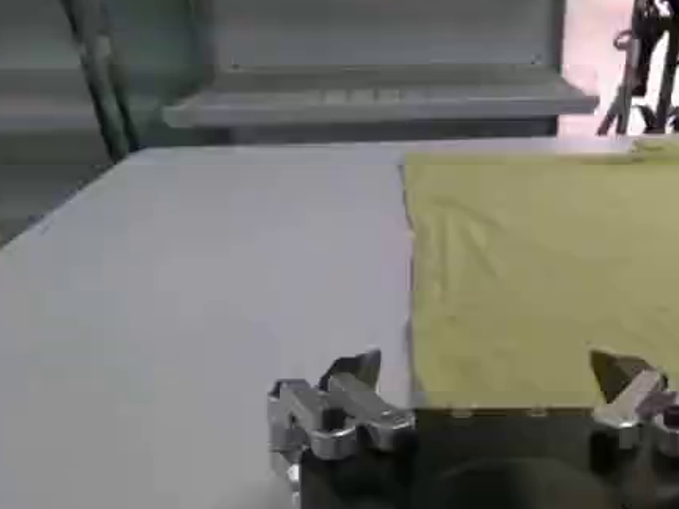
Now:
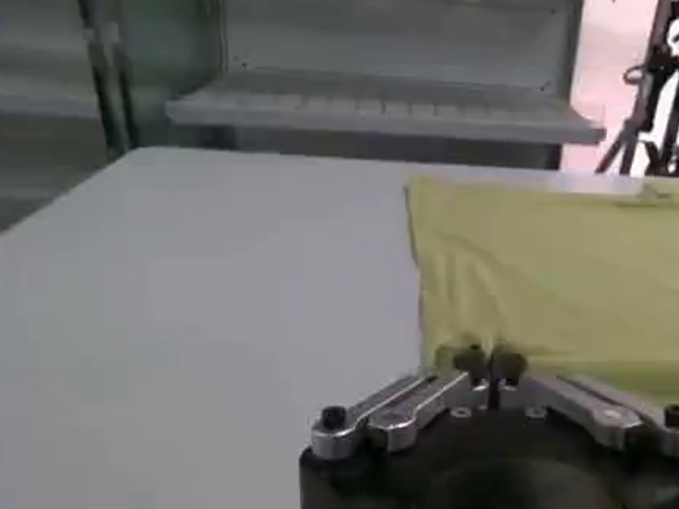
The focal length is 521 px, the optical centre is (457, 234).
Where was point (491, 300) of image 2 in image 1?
[492, 261]
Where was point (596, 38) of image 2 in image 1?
[583, 7]
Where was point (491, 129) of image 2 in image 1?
[484, 107]
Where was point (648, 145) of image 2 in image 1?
[643, 109]
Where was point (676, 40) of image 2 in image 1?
[663, 0]
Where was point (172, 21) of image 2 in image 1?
[160, 28]
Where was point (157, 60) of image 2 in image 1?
[150, 68]
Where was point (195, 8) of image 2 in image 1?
[182, 14]
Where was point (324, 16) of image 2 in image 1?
[310, 10]
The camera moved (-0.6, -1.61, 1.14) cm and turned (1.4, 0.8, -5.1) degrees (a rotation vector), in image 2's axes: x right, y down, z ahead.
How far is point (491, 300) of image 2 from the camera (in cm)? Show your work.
In image 1: (492, 261)
Lens distortion: small
With the camera's turn undone = (492, 261) rotated by (-1.4, -0.8, 5.1) degrees = (482, 276)
Shift in y = 276 − 300 = -24 px
Pixels from centre = 276 − 234 = 42 px
Depth = (focal length × move down − pixels from centre × move ahead) ÷ shift = (521 × (-1.61) − 42 × 1.14) ÷ (-24) = (-838.81 − 47.88) ÷ (-24) = -886.69 ÷ (-24) = 36.9 cm
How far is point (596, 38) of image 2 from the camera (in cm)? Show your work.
In image 1: (583, 7)
Lens distortion: small
With the camera's turn undone = (583, 7) rotated by (-1.4, -0.8, 5.1) degrees = (593, 34)
Shift in y = 34 − 38 = -4 px, too small to triangulate
Depth ≈ 141.8 cm
